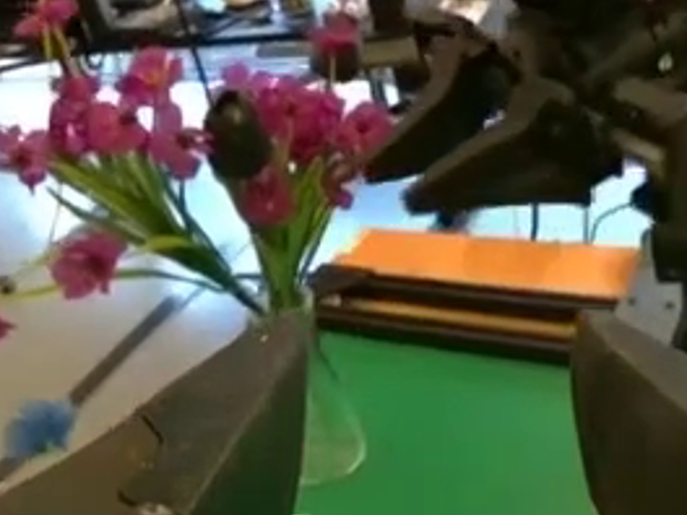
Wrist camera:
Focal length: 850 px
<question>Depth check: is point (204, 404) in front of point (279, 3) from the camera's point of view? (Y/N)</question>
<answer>Y.</answer>
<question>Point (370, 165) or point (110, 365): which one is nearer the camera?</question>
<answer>I'd say point (370, 165).</answer>
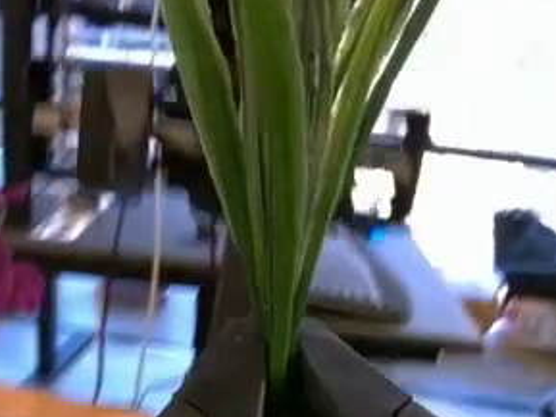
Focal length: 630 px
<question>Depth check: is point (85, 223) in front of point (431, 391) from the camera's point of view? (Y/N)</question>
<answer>Y.</answer>
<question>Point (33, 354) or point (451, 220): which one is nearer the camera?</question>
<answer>I'd say point (33, 354).</answer>
